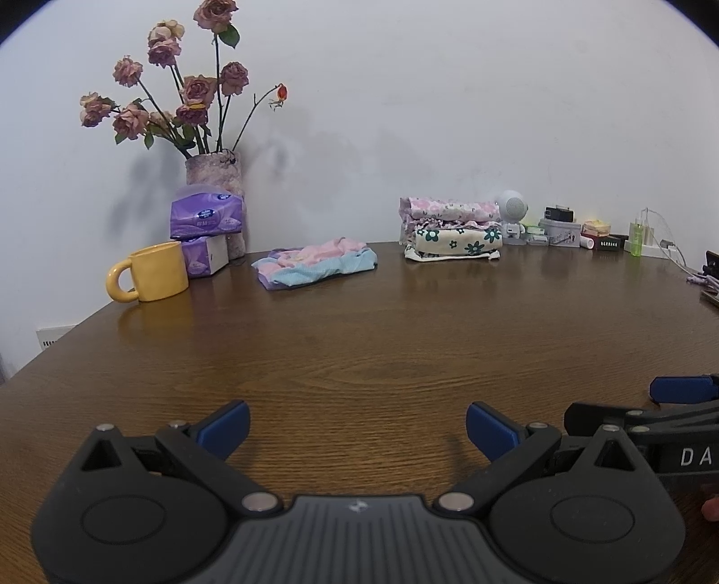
pixel of the loose pink-and-blue garment: x=317, y=265
point x=491, y=497 camera range: 6.1 centimeters
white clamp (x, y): White clamp not visible
nearer of point x=140, y=451 and point x=398, y=74: Point x=140, y=451
